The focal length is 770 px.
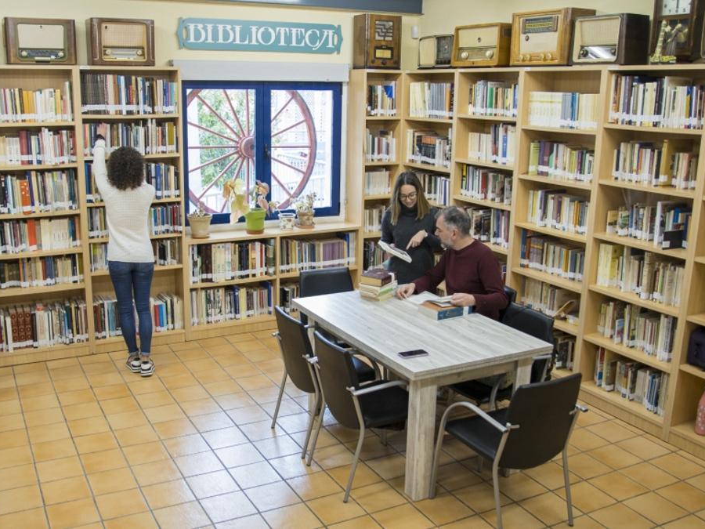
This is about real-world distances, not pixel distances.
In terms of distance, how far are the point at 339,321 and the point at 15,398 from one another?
8.33 ft

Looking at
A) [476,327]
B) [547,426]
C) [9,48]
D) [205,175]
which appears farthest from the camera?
[205,175]

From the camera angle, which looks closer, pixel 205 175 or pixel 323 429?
pixel 323 429

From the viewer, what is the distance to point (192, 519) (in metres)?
3.93

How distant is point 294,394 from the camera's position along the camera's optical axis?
18.1ft

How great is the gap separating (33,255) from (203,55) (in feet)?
7.27

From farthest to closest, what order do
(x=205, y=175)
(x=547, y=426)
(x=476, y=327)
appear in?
1. (x=205, y=175)
2. (x=476, y=327)
3. (x=547, y=426)

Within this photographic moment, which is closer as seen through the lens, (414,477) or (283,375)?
(414,477)

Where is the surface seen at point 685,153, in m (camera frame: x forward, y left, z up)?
(4.80, -2.03, 0.68)

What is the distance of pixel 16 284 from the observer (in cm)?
591

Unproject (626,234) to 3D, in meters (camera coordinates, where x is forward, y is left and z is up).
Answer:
(5.24, -1.83, 0.20)

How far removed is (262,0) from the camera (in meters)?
6.64

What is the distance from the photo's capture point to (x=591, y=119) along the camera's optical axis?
17.5 feet

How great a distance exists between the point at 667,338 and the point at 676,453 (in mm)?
708

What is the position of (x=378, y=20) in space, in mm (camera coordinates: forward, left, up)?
(7003, -237, 2223)

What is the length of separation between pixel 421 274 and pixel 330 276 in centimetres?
68

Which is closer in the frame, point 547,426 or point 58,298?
point 547,426

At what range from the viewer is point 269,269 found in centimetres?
690

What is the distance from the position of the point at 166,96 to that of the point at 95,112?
594 millimetres

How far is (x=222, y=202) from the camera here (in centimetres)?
701

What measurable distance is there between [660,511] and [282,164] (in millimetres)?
4469

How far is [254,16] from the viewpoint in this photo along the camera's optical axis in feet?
22.0

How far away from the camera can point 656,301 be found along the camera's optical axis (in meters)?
5.04
